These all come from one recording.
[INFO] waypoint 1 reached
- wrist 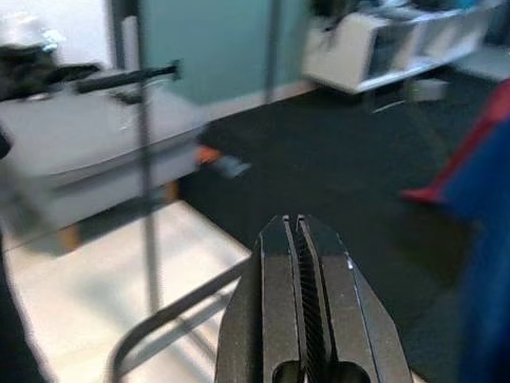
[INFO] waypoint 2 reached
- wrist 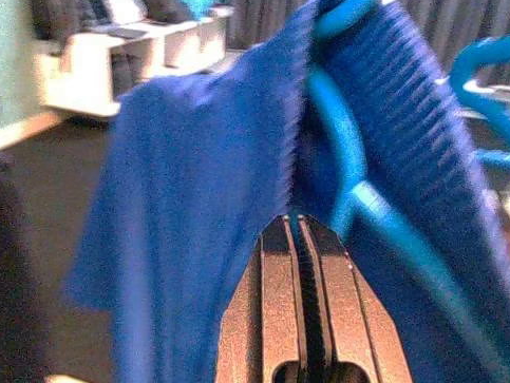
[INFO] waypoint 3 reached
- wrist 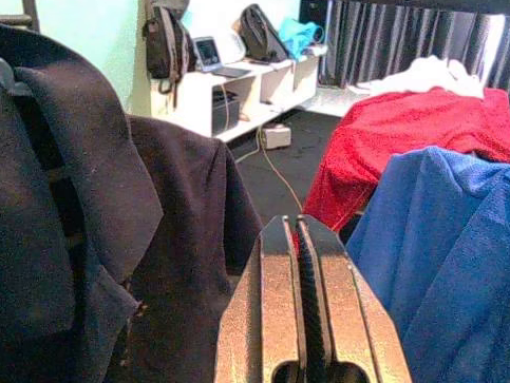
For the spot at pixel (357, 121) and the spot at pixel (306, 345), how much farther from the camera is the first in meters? 1.156 m.
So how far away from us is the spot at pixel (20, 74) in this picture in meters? 0.216 m.
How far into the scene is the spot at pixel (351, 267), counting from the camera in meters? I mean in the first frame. 0.084 m.
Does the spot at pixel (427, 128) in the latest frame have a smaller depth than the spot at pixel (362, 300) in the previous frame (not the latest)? No.
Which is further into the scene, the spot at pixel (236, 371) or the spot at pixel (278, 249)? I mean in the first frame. The spot at pixel (278, 249).
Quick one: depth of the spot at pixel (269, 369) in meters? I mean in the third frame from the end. 0.066 m.
